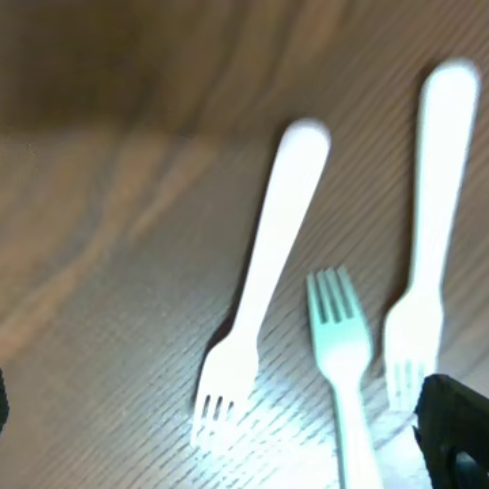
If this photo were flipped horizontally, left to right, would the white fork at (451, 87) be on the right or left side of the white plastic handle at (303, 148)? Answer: Left
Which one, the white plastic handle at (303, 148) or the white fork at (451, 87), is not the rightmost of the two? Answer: The white plastic handle
